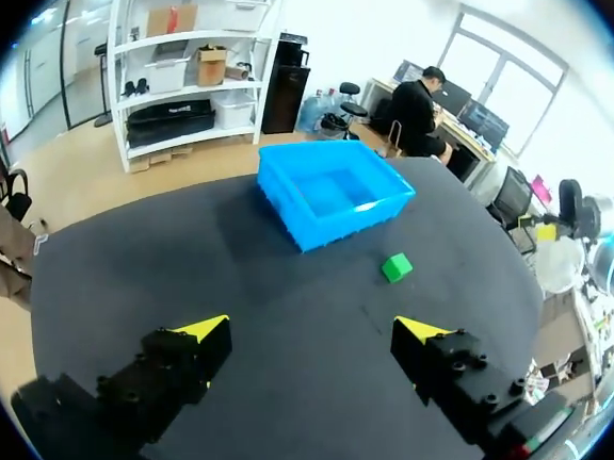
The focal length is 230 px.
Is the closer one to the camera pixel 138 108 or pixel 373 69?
pixel 138 108

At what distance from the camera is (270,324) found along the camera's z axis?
0.767ft

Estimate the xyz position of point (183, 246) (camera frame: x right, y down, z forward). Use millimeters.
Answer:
(-165, 21, 269)

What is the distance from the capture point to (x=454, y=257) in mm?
389

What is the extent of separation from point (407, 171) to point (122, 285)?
670 mm

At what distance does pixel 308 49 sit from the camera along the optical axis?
1575 mm

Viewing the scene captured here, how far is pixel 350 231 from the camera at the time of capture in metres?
0.34

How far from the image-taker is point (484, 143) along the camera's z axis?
183.1 cm

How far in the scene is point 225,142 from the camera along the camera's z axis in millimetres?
1689

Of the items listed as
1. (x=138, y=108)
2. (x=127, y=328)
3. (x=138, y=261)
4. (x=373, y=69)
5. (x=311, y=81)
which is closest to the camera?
(x=127, y=328)

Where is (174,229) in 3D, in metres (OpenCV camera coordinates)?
(-0.189, -0.002, 0.280)

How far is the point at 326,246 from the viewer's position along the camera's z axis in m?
0.33

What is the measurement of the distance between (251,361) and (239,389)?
0.03 meters

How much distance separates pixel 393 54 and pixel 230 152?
2.25 m

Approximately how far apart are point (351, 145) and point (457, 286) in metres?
0.34

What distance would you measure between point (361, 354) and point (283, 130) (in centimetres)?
207.4

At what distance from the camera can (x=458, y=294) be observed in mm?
327

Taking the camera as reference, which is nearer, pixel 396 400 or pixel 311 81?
pixel 396 400

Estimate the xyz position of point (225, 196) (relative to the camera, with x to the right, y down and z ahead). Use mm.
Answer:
(-131, -55, 343)

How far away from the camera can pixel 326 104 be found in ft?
6.49

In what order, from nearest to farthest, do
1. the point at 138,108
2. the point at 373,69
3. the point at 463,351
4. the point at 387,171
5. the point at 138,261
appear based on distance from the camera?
the point at 463,351
the point at 138,261
the point at 387,171
the point at 138,108
the point at 373,69

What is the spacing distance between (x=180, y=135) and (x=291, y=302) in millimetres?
1656

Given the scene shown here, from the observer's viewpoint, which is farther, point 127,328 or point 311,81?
point 311,81
